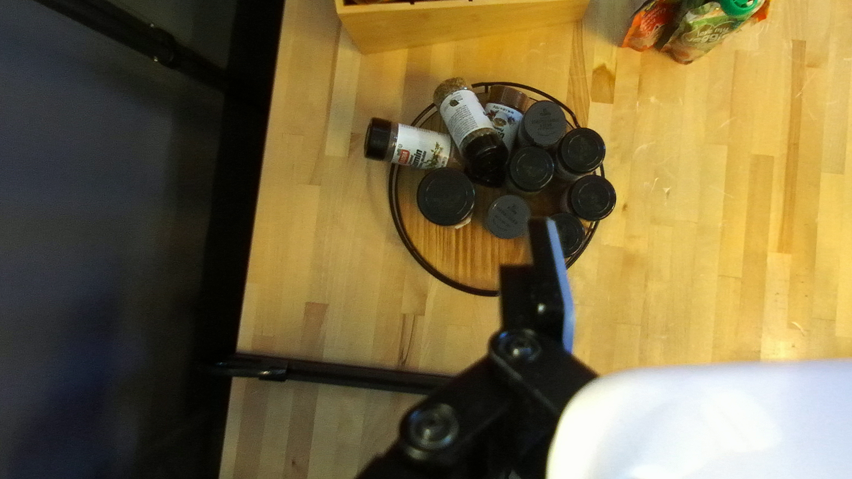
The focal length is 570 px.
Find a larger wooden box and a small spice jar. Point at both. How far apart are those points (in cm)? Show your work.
Larger wooden box: pixel (391, 25), depth ≈ 62.4 cm
Small spice jar: pixel (446, 193), depth ≈ 53.1 cm
Gap in the image plane ≈ 19.5 cm
Depth gap = 62.4 - 53.1 = 9.3 cm
Straight-line distance = √(gap in the image plane² + depth gap²) = √(19.5² + 9.3²) = 21.6 cm
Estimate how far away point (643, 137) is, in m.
0.686
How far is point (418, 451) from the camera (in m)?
0.091
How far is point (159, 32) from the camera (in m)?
0.719
